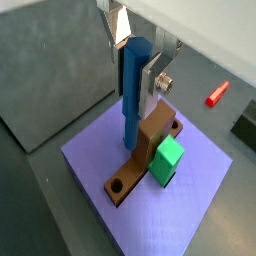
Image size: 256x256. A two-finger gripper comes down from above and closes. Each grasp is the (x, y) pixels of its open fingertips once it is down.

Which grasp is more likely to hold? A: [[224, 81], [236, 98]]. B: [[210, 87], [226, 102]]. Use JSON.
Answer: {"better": "B", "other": "slips"}

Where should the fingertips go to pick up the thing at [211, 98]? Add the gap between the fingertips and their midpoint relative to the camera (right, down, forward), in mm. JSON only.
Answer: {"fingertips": [[211, 89], [224, 100]], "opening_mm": 43, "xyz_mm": [273, -75, 456]}

